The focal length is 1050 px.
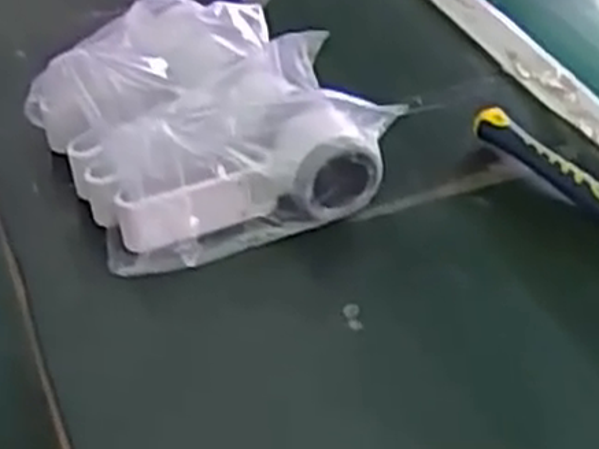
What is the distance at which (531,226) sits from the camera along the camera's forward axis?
68.5 centimetres

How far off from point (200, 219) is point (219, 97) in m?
0.082

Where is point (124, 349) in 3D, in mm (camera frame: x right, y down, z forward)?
(-107, 77, 642)

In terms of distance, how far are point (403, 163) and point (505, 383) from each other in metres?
0.194

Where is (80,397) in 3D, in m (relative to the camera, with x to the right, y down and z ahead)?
(-0.136, 0.107, 0.648)

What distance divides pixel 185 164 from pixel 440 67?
26.4cm

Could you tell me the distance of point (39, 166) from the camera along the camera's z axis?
74.5 cm

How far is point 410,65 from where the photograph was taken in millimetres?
816

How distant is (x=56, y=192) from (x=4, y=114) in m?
0.089

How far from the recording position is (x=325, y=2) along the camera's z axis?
3.051 ft

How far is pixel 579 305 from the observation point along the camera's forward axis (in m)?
0.615

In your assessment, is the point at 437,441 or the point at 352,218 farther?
the point at 352,218

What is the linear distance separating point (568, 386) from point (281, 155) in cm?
22.0

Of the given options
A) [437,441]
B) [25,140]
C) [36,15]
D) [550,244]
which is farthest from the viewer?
[36,15]

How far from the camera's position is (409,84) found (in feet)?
2.632

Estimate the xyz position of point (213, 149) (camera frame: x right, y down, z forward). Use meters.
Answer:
(-0.054, -0.046, 0.658)

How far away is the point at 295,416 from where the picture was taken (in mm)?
624

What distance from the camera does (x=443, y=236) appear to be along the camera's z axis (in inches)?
26.74

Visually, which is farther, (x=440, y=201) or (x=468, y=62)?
(x=468, y=62)

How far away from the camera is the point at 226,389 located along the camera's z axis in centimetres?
63.5

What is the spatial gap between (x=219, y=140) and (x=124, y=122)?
2.48 inches

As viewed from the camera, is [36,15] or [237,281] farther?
[36,15]

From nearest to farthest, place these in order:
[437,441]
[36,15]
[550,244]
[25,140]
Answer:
[437,441] < [550,244] < [25,140] < [36,15]
